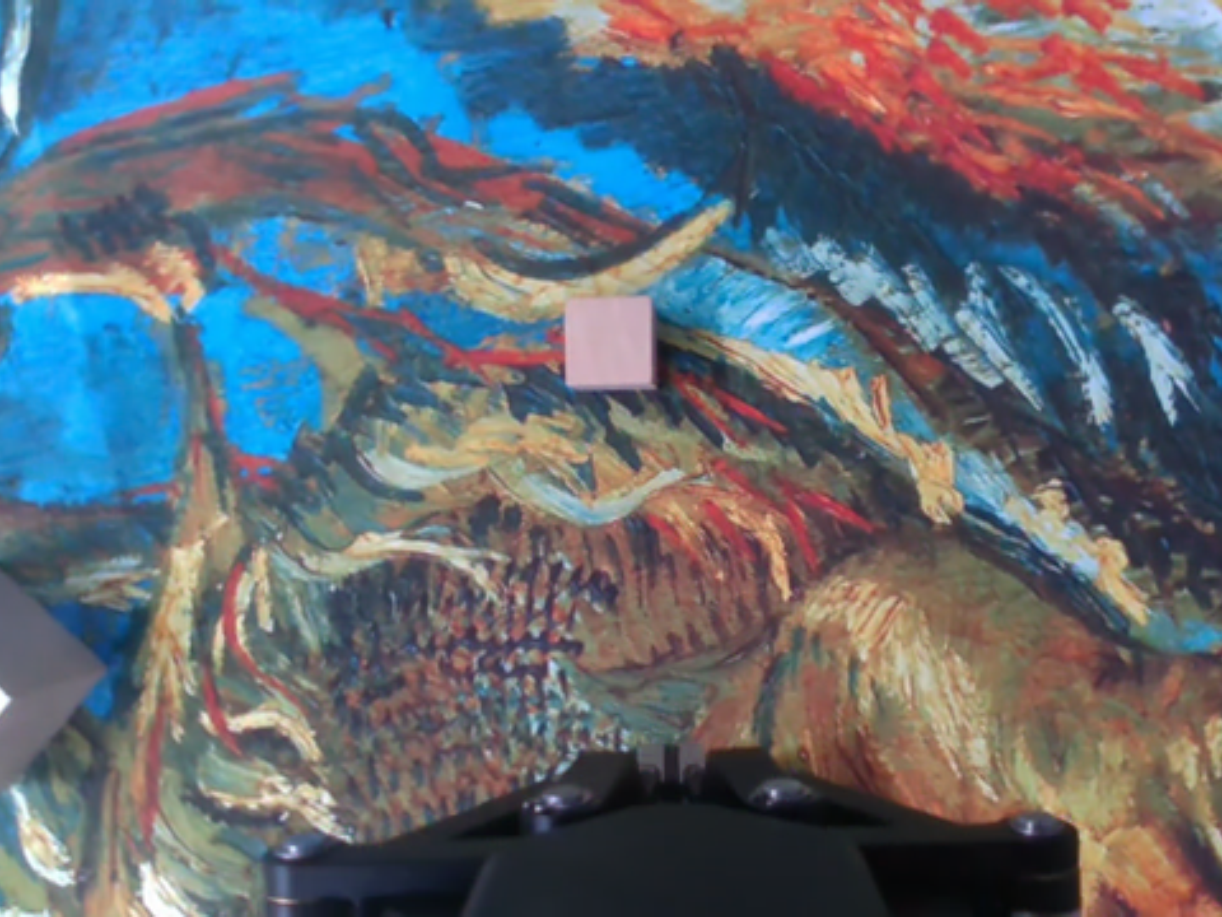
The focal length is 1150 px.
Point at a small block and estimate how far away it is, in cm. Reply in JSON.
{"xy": [609, 322], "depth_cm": 38.5}
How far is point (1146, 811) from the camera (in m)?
0.406
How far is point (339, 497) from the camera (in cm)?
41.4
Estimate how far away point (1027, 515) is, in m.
0.408
